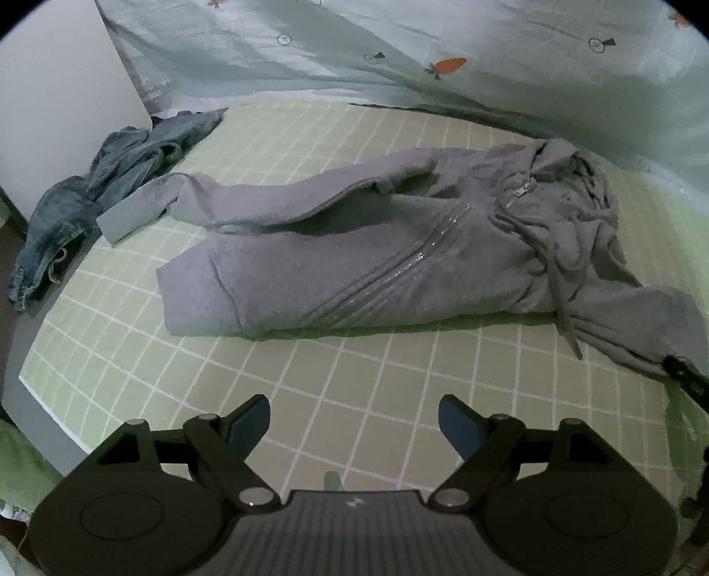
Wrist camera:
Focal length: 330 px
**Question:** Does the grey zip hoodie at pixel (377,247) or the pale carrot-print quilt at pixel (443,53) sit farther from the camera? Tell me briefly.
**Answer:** It's the pale carrot-print quilt.

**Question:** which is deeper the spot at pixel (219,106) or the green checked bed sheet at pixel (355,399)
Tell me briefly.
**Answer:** The spot at pixel (219,106) is the more distant one.

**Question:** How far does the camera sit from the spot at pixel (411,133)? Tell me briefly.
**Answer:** About 46.5 centimeters from the camera.

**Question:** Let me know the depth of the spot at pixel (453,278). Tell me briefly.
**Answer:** Depth: 26.6 centimeters.

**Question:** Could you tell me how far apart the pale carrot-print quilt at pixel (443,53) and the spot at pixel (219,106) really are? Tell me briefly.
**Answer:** That's roughly 51.5 centimeters.

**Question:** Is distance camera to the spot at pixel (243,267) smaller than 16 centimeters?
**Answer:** no

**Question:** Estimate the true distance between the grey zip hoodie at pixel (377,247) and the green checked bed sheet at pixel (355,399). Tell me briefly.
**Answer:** 12.9 centimeters

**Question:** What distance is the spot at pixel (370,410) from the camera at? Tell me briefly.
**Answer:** Somewhere near 24.7 centimeters.

